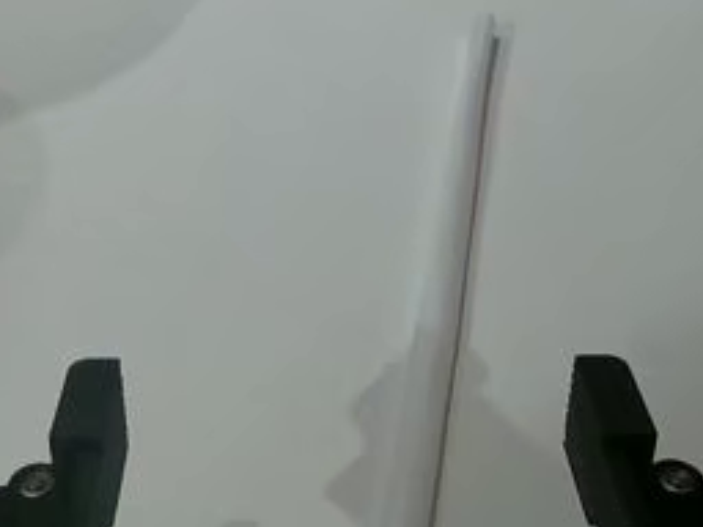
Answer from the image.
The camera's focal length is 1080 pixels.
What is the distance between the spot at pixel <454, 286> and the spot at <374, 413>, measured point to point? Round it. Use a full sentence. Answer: Measured point to point, the spot at pixel <454, 286> and the spot at <374, 413> are 4cm apart.
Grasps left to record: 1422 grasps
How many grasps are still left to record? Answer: There are 1422 grasps left to record.
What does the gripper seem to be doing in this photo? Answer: It seems to be lining up its open jaws over a long, thin object, perhaps to pick it up.
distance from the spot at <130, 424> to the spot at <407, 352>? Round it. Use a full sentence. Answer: Measured in 3D, the distance from the spot at <130, 424> to the spot at <407, 352> is 6cm.
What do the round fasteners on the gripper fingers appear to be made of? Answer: They appear to be made of metal.
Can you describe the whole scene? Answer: Two black gripper fingers reach in from the lower left and lower right corners, held apart over a plain pale surface. Between them, a long, narrow, whitish object with a dark line along it runs from the bottom edge toward the top. Soft shadows fall across the surface, including around the lower part of the object.
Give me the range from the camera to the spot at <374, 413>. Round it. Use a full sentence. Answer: The picture puts the spot at <374, 413> at a depth of 23cm.
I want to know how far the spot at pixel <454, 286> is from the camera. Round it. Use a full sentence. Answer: As far as I can tell, the spot at pixel <454, 286> is 25cm from the camera.
